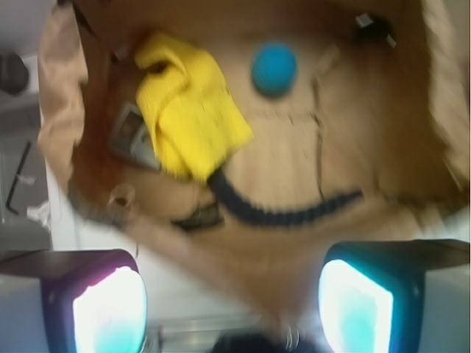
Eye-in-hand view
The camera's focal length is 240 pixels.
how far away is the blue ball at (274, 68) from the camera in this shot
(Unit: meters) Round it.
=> 0.22
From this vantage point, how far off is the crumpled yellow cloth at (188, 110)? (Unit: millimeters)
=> 213
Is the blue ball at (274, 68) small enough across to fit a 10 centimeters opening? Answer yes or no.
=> yes
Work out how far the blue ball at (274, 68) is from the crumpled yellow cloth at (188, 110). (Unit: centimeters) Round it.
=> 9
